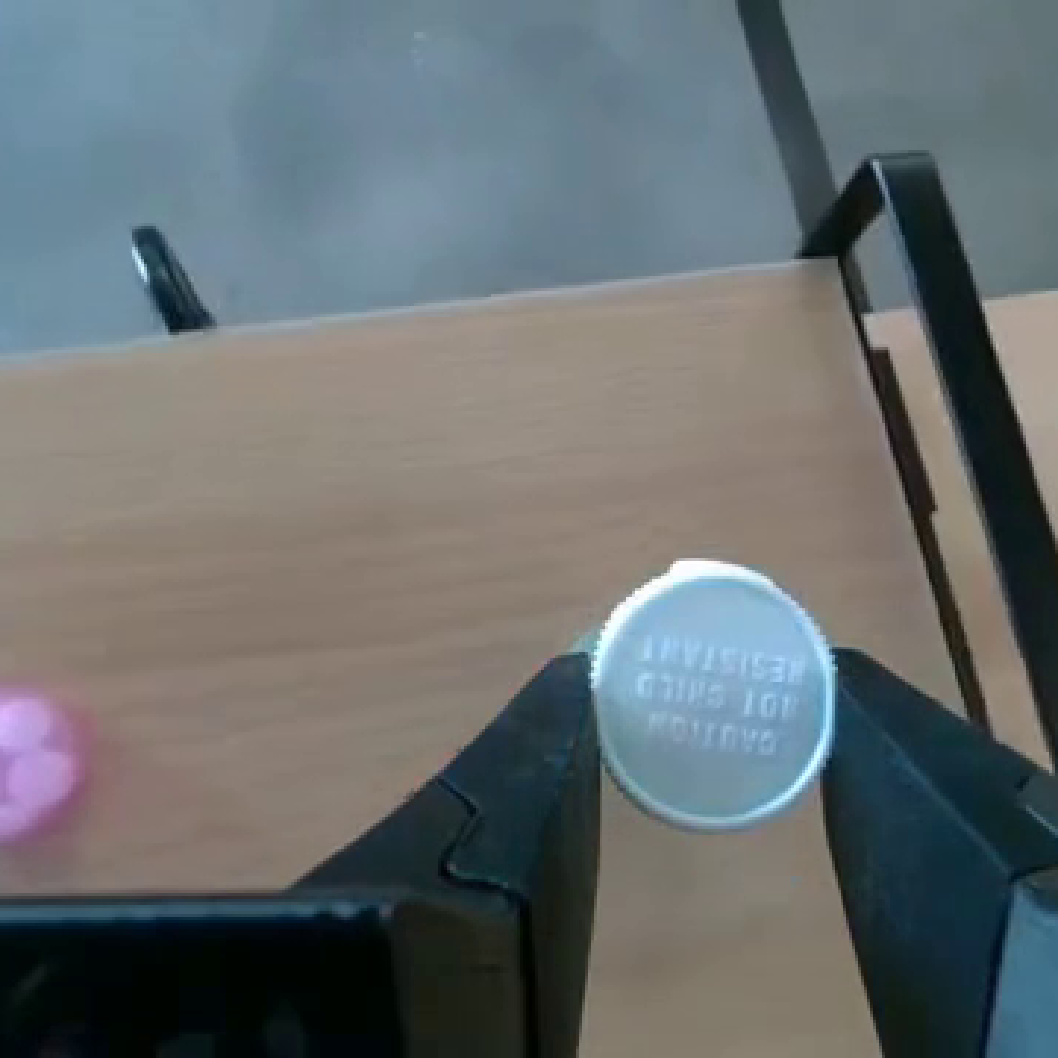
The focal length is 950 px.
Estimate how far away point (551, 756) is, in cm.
7.8
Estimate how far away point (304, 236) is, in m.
1.227
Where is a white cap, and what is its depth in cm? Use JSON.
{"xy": [709, 662], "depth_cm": 9.9}
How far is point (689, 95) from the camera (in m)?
1.385
